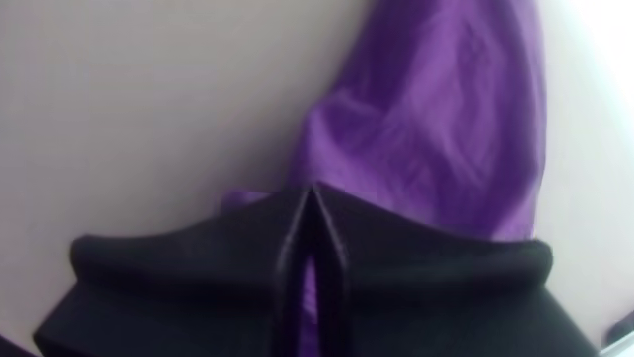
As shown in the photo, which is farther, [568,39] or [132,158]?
[568,39]

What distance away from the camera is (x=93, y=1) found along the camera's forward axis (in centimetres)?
21.4

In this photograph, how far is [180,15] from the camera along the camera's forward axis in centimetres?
22.6

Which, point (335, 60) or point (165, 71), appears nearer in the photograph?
point (165, 71)

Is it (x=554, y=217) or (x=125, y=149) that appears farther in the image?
(x=554, y=217)

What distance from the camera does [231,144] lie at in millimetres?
208

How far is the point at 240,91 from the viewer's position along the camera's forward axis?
219 millimetres

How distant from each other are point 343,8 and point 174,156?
7.08 inches

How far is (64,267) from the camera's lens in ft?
0.537

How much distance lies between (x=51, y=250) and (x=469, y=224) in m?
0.240

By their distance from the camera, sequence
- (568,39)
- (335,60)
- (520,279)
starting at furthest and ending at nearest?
(568,39) > (335,60) > (520,279)

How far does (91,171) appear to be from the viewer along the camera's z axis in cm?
18.3

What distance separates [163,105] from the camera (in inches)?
8.07

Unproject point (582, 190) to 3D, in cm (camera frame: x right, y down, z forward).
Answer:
(25.3, 2.8, 25.9)

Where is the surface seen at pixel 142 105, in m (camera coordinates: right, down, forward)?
(-0.115, -0.043, 0.202)

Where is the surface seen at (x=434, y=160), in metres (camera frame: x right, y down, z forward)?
(0.061, -0.008, 0.171)

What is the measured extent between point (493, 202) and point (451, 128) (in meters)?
0.047

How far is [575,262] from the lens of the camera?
0.235 metres

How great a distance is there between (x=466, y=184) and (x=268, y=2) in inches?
7.91

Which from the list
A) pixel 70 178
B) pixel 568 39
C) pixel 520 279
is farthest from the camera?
pixel 568 39

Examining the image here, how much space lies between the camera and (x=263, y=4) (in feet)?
0.801

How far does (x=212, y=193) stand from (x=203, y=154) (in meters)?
0.025

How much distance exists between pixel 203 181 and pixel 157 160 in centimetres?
3.2
